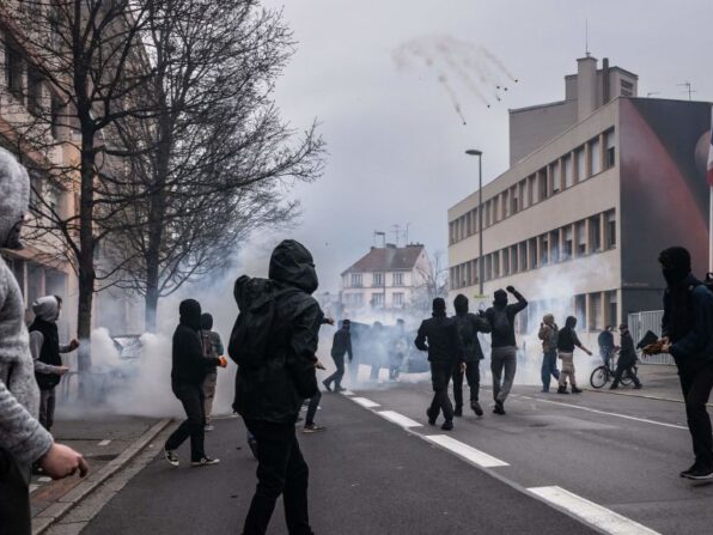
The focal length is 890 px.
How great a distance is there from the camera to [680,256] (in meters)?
7.75

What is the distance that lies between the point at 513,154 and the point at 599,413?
150 feet

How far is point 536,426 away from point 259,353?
26.1 ft

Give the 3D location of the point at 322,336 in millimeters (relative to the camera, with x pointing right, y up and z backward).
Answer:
(-1213, -2472, -31596)

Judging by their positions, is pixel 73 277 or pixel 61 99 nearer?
pixel 61 99

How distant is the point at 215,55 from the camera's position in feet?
51.5

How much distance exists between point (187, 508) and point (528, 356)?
32.5 m

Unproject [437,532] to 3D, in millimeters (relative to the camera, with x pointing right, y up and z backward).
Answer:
(531, -1737, -5818)

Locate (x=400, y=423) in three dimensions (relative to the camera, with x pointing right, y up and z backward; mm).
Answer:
(658, -2341, -13336)

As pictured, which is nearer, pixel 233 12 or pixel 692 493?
pixel 692 493

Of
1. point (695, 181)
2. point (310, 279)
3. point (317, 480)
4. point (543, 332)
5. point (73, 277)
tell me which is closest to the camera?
point (310, 279)

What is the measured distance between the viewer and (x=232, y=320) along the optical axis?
81.1ft

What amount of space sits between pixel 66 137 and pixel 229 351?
23098 millimetres

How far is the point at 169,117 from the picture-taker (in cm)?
1655

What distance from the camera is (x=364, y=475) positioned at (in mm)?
8343

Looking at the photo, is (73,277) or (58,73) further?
(73,277)

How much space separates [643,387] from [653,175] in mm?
16885

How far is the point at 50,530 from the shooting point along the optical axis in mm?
6674

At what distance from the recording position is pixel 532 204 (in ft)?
167

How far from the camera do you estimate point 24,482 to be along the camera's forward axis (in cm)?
266

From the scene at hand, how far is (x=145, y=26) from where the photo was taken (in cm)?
1500

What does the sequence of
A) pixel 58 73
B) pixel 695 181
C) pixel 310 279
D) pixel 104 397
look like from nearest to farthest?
pixel 310 279
pixel 58 73
pixel 104 397
pixel 695 181

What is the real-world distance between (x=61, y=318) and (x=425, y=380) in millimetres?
11976
